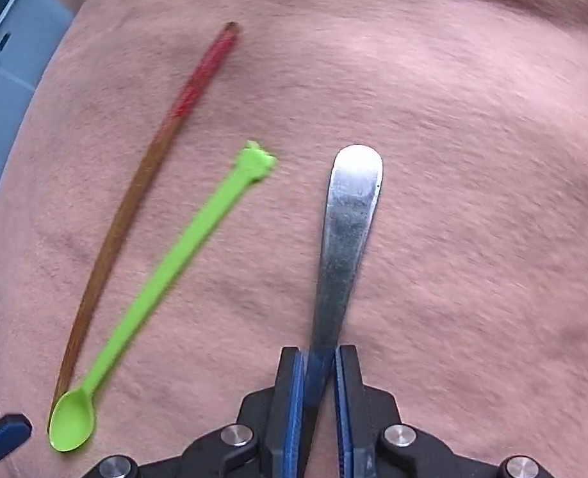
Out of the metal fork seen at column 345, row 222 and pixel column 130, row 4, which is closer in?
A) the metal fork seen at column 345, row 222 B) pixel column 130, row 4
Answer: A
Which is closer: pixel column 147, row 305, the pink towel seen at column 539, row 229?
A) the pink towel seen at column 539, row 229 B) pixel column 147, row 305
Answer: A
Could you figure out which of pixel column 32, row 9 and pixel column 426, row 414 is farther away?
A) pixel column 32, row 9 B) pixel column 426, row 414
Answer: A
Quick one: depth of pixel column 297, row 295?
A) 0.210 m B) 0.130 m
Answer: B
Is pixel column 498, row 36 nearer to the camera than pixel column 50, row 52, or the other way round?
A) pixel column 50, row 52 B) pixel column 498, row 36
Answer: B
